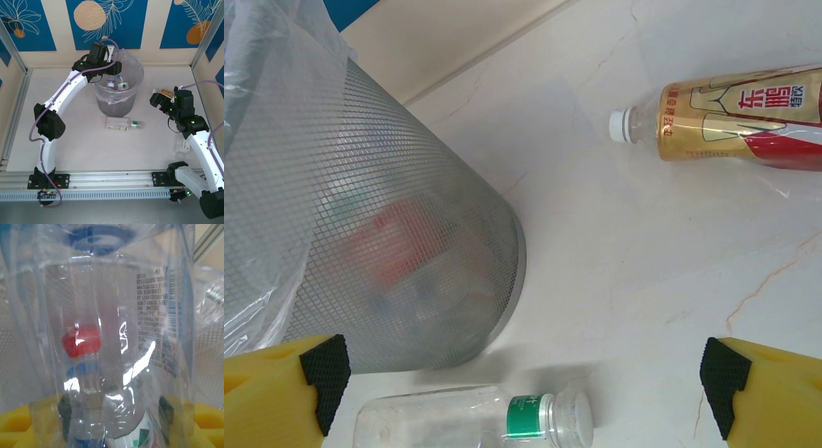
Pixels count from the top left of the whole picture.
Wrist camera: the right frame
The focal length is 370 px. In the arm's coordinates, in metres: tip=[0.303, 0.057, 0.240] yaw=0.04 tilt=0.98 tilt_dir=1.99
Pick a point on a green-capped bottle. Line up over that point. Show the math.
Green-capped bottle: pixel (458, 428)
Where the gripper would land: (669, 374)
Offset right in the image ≈ -0.162 m
Offset up in the image ≈ -0.041 m
Image right, in the arm's axes = (cos(yaw), sin(yaw)) = (cos(0.04), sin(0.04)) = (0.999, 0.040)
Image up, in the arm's axes = (-sin(yaw), cos(yaw)) = (-0.040, 0.999)
Move = offset right · image right + offset up · image up = -0.162 · (0.999, 0.040) + (-0.041) · (-0.040, 0.999) = (-0.160, -0.047) m
New position = tip + move = (0.303, 0.057) + (-0.160, -0.047) = (0.143, 0.010) m
Distance to move = √((-0.160)² + (-0.047)²) = 0.167 m
Lined up before the move (within 0.02 m)? 0.167 ≥ 0.02, so no
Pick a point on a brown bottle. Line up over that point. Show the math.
Brown bottle: pixel (738, 117)
Where the gripper would land: (669, 374)
Offset right in the image ≈ 0.081 m
Offset up in the image ≈ 0.166 m
Image right, in the arm's axes = (cos(yaw), sin(yaw)) = (cos(0.04), sin(0.04)) = (0.999, 0.040)
Image up, in the arm's axes = (-sin(yaw), cos(yaw)) = (-0.040, 0.999)
Move = offset right · image right + offset up · image up = 0.081 · (0.999, 0.040) + 0.166 · (-0.040, 0.999) = (0.074, 0.169) m
New position = tip + move = (0.303, 0.057) + (0.074, 0.169) = (0.377, 0.226) m
Distance to move = √(0.074² + 0.169²) = 0.184 m
Lined up before the move (within 0.02 m)? 0.184 ≥ 0.02, so no
